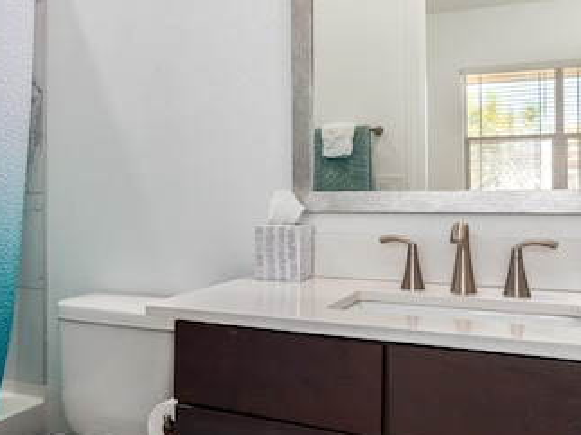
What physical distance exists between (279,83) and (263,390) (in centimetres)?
84

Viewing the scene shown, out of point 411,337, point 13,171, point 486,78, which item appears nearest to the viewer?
point 411,337

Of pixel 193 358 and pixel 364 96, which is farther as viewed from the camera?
pixel 364 96

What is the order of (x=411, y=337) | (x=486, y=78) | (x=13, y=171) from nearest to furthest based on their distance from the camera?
(x=411, y=337) → (x=486, y=78) → (x=13, y=171)

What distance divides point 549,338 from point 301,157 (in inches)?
31.1

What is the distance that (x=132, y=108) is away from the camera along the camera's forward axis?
1764 millimetres

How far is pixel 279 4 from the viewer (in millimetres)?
1593

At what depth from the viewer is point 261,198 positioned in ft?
5.36

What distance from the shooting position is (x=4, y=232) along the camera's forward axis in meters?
1.72

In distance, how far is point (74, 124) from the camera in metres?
1.84

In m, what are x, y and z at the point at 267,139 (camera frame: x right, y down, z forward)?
(-0.06, -0.20, 1.62)

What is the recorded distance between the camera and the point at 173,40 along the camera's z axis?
1.71 m

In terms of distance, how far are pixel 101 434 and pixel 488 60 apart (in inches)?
51.0

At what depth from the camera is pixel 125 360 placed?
5.06ft

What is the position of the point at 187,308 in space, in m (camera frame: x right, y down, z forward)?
(-0.18, 0.16, 1.09)

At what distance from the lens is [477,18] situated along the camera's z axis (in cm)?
146

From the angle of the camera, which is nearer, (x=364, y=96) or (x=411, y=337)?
(x=411, y=337)

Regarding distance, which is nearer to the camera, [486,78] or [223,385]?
[223,385]

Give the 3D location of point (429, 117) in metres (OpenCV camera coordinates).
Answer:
(0.31, -0.23, 1.50)

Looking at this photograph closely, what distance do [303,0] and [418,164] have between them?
0.49 metres

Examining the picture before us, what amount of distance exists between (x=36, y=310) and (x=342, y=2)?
129 centimetres

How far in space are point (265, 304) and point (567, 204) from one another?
0.68m

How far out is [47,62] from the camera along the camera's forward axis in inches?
73.5
